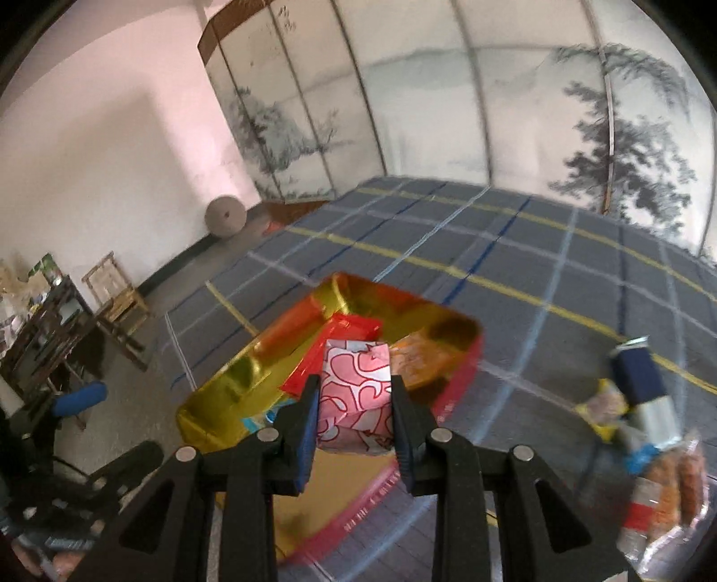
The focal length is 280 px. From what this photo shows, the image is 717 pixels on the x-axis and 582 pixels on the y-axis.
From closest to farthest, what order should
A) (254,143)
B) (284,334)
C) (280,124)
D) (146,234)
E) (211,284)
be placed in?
(284,334)
(211,284)
(280,124)
(254,143)
(146,234)

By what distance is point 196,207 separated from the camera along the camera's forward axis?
2.483 m

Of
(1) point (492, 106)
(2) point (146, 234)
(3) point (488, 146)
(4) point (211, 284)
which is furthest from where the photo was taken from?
(2) point (146, 234)

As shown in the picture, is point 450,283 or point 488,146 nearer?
point 450,283

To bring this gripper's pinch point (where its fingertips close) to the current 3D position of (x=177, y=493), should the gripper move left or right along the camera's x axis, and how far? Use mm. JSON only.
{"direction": "left", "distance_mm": 45}

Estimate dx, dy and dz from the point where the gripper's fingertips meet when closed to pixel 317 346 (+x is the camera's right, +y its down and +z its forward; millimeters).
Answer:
(-37, 1, 147)

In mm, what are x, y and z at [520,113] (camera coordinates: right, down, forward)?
(576, -677, 632)

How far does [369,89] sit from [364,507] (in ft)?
4.372

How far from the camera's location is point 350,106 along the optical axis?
1.047 m

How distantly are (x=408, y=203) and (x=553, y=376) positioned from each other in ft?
1.446

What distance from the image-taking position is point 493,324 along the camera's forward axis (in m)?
0.256

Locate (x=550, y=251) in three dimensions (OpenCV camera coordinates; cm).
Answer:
(28.3, -8.4, 31.3)

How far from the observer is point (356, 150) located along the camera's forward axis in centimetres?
123.2

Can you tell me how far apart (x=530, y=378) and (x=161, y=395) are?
163.1 cm

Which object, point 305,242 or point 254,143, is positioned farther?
point 254,143

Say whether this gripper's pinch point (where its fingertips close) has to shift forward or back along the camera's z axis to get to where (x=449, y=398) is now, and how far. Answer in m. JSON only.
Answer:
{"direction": "forward", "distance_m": 0.050}

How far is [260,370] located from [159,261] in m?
2.992

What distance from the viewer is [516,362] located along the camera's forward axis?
0.216 m

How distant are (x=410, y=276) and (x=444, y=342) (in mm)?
126

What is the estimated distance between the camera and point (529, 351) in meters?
0.220

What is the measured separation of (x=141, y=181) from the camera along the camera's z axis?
1.933 meters

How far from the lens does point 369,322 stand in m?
0.286

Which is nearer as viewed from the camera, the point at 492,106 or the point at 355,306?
the point at 355,306

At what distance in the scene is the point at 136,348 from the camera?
152.8 cm

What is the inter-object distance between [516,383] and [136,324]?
2647 mm

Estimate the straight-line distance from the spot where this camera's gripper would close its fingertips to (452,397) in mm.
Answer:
96

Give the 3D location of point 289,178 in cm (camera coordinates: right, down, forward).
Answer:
(-44.6, -91.9, 173.2)
